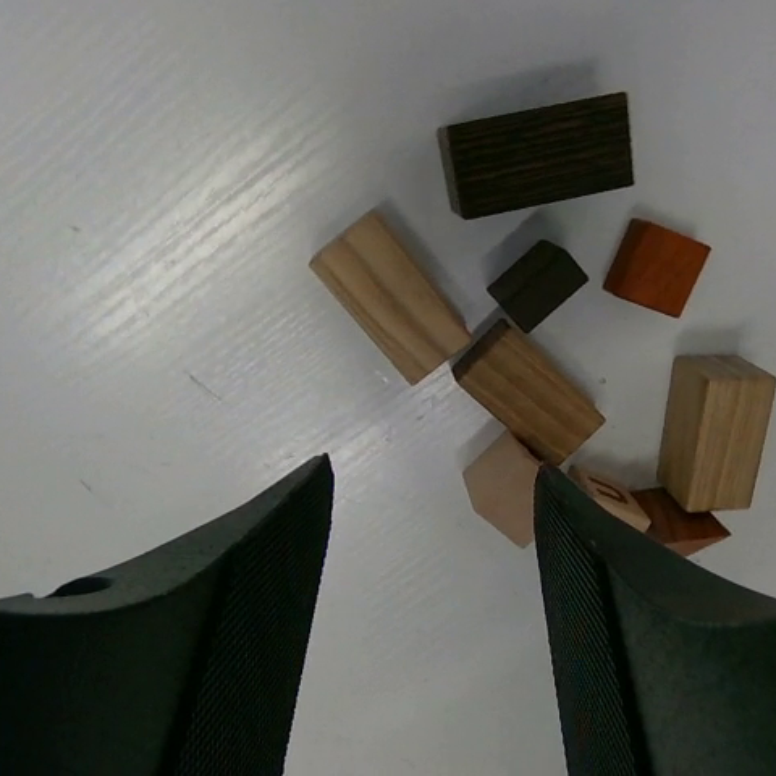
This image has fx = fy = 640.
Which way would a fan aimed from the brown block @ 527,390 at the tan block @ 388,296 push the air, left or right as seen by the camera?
left
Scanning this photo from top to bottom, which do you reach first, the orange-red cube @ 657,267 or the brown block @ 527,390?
the orange-red cube
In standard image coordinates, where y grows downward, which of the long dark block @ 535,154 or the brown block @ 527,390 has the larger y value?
the brown block
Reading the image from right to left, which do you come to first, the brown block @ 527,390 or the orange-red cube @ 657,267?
the orange-red cube
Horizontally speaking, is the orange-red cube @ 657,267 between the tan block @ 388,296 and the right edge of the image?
yes
